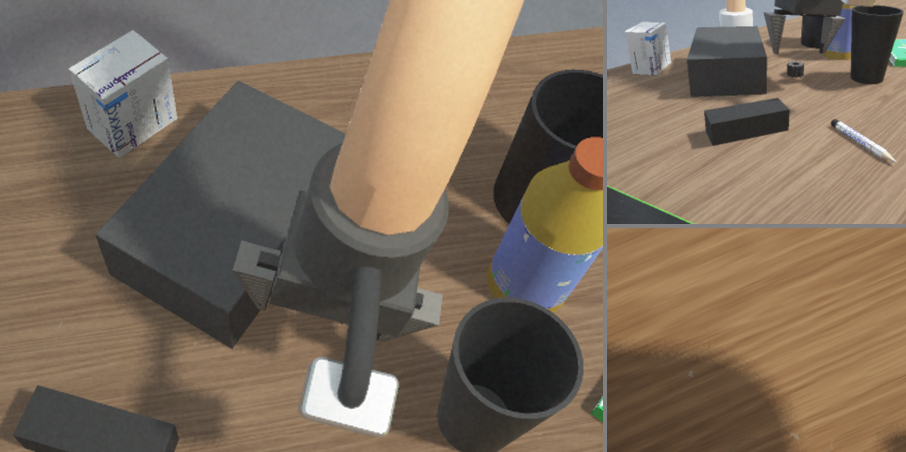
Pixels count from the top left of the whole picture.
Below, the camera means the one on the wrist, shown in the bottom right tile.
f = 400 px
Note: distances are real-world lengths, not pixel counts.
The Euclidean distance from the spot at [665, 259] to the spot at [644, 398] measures 4.8 cm.
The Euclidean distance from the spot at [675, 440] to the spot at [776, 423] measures 3.6 cm.
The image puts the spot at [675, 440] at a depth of 14.7 cm.
